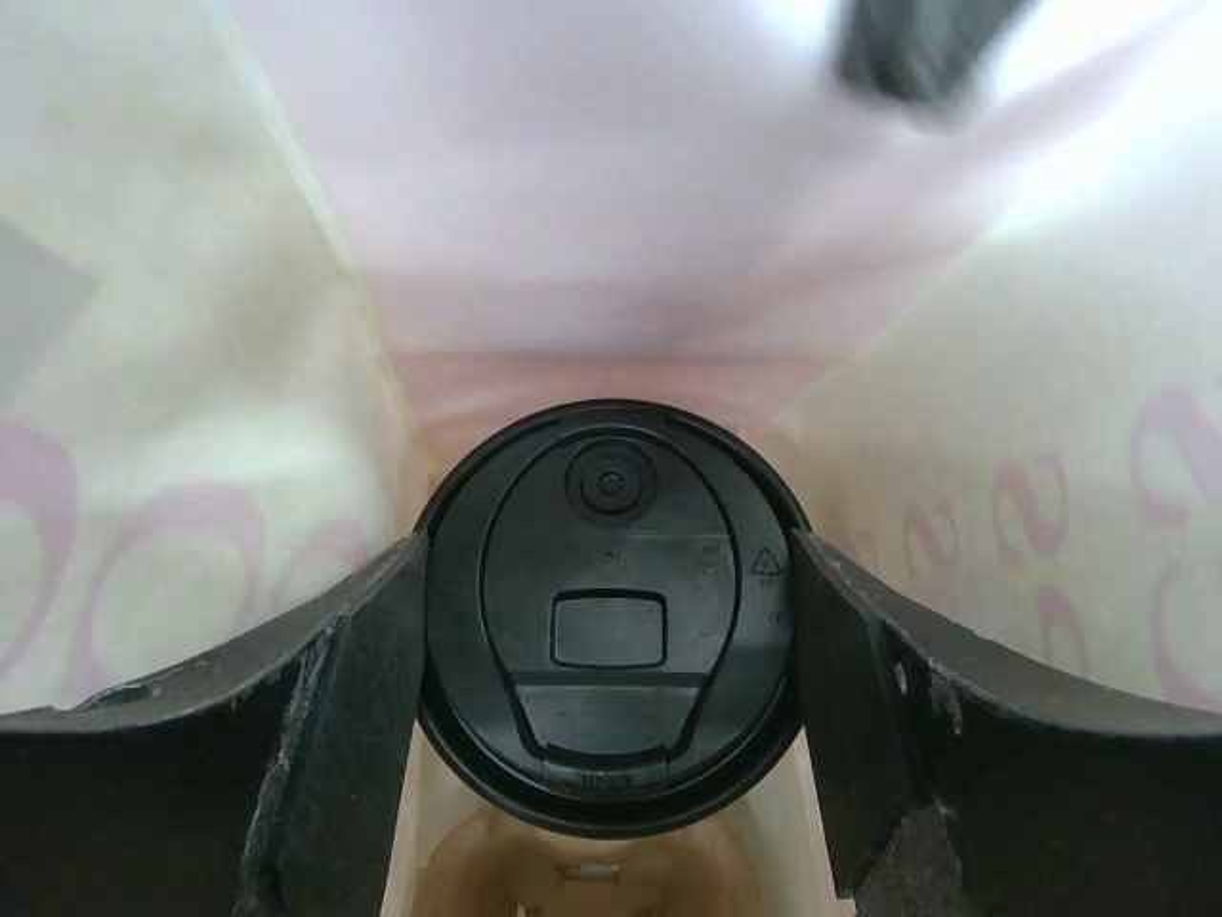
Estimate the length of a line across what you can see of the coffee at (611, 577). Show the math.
Actual size ≈ 8.0 cm
Edge pixels: (611, 402), (611, 835)
Size in pixels = 835 - 402 = 433 px
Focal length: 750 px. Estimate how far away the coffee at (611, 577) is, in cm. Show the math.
Distance = focal length × actual size / size in pixels = 750 × 8.0 / 433 = 13.9 cm
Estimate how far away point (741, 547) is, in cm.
14.2
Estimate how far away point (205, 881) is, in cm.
6.9
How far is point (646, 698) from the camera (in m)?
0.137
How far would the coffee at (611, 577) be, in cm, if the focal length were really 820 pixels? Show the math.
Distance = focal length × actual size / size in pixels = 820 × 8.0 / 433 = 15.2 cm
